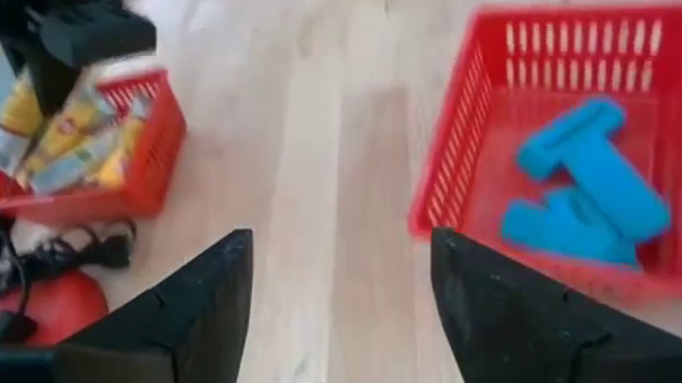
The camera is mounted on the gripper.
Is the basket seen at (547, 55) still farther away than 84 mm along the line the tool tip is pointing?

Yes

Operator question: how far should I jog the arm left/right and up/down to center on the basket seen at (547, 55)?

138 mm right; 19 mm up

